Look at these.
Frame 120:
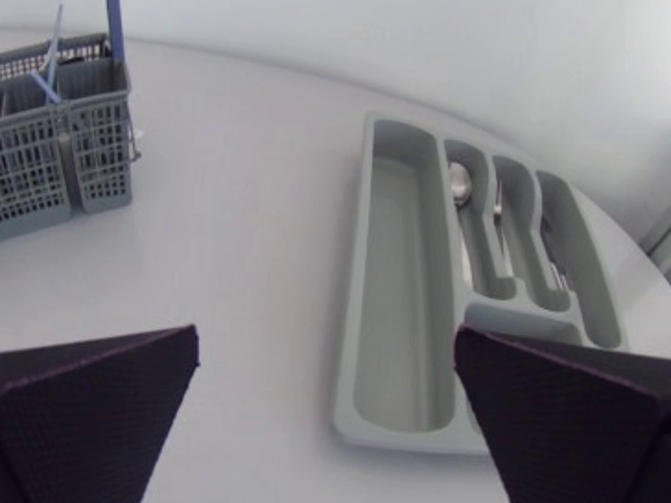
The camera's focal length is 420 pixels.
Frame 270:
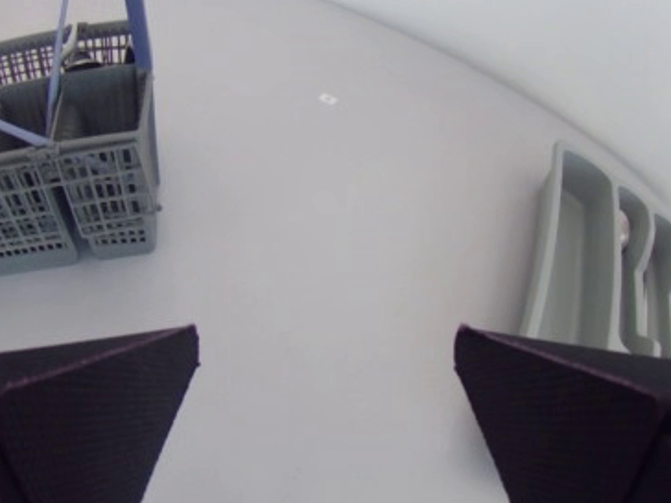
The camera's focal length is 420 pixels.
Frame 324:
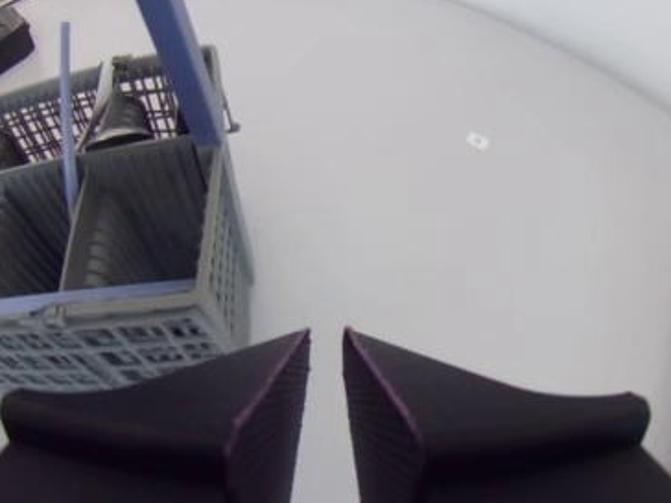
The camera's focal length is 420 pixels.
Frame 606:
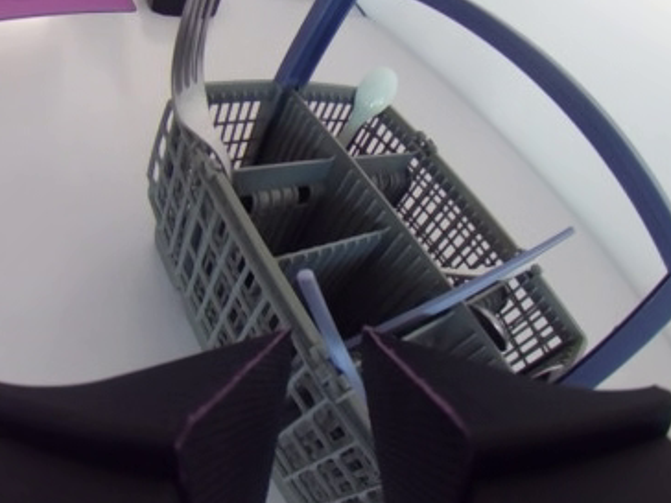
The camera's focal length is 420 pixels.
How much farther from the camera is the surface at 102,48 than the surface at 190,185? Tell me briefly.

19.6 cm.

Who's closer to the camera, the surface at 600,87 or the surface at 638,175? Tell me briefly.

The surface at 638,175 is nearer.

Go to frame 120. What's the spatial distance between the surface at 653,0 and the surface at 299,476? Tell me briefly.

approx 81.6 cm

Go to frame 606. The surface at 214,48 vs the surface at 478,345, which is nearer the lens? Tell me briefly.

It looks like the surface at 478,345 is nearer.

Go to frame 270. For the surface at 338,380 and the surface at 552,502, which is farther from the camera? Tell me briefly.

the surface at 338,380

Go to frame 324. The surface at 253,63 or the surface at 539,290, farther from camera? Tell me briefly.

the surface at 253,63

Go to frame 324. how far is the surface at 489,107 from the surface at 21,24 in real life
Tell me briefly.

Best guess: 60.2 cm.

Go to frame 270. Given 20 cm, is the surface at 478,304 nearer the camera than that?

no

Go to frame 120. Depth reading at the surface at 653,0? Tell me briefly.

Around 45.3 cm.

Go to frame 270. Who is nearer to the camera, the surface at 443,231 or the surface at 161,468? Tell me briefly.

The surface at 161,468 is the nearer one.

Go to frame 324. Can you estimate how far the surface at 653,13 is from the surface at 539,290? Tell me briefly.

I'd say 40.1 cm.

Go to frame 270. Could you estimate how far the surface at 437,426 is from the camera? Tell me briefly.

Approximately 27.1 cm.

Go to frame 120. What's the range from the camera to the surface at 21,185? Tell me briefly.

The depth is 26.5 cm.

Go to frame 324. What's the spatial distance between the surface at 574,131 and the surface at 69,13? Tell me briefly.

Somewhere around 72.8 cm.

